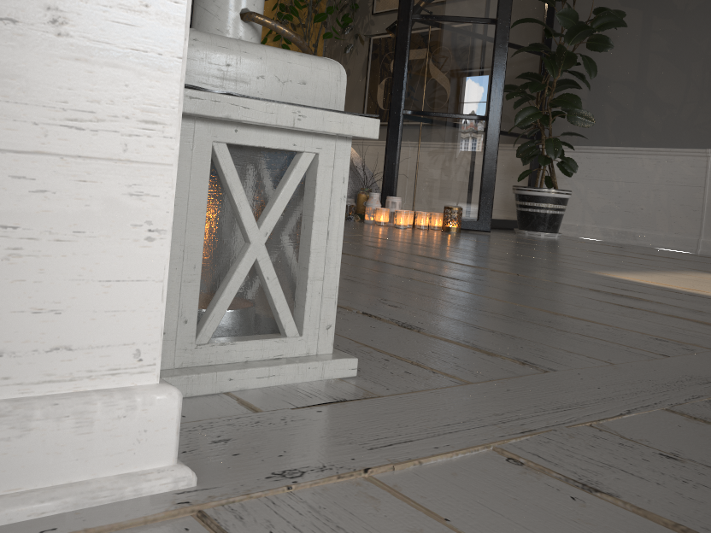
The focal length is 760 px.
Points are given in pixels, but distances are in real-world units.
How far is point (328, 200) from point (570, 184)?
439cm

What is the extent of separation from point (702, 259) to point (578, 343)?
113 inches

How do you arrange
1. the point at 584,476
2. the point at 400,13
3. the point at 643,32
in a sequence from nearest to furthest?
the point at 584,476 → the point at 400,13 → the point at 643,32

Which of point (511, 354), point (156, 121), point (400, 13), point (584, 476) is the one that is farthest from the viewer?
point (400, 13)

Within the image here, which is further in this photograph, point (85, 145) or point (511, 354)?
point (511, 354)

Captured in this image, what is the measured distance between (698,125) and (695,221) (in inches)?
22.0

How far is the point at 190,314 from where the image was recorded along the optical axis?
819 millimetres

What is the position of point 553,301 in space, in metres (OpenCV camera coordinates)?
(0.47, 0.08, 1.82)

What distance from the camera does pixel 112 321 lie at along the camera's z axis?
552mm

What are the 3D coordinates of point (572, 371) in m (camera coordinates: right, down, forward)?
(0.31, 0.15, 1.10)

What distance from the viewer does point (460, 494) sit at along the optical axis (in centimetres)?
64

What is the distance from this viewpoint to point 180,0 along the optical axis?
1.78 feet

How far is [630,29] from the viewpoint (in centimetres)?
467

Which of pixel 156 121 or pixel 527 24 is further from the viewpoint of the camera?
pixel 527 24

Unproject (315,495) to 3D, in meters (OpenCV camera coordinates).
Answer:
(-0.03, 0.18, 0.60)

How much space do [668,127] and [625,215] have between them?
1.95 ft

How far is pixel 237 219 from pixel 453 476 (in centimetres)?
37

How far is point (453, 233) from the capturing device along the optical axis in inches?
162

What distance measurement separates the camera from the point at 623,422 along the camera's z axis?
0.88 m

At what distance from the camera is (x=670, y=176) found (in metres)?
4.50

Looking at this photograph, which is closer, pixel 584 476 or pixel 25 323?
pixel 25 323

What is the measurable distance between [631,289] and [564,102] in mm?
2209

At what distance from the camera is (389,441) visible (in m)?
0.73
